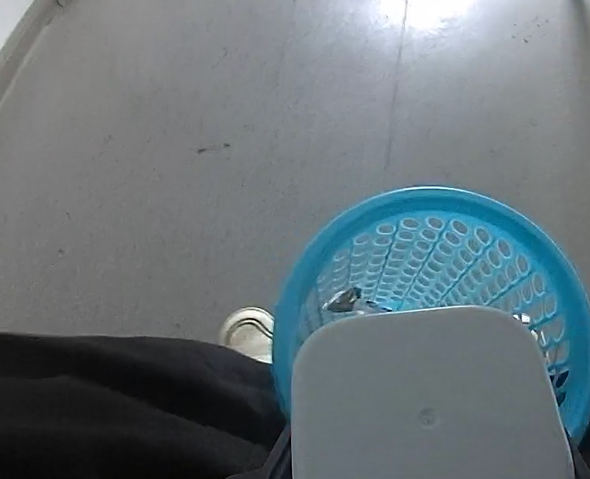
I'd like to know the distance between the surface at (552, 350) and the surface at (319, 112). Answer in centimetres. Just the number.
49.4
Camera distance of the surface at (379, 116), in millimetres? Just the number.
719
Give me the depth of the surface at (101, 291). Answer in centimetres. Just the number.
60.9
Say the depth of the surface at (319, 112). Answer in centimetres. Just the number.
72.0
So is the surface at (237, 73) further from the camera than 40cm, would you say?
Yes.
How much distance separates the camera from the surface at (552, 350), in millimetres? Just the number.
376
